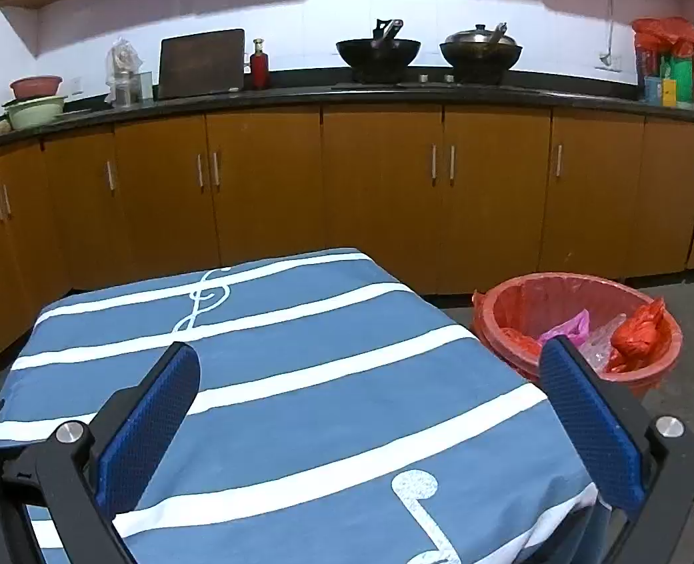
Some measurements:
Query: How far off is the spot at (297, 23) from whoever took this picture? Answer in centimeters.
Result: I'd say 153.2 centimeters.
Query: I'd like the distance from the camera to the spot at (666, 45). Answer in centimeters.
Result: It's 125.4 centimeters away.
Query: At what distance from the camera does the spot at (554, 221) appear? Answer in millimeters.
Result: Its depth is about 1320 millimeters.
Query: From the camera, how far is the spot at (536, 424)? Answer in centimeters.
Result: Maybe 33.0 centimeters.
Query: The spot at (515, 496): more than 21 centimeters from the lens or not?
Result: yes
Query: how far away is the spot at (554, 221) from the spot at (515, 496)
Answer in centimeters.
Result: It comes to 127.4 centimeters.
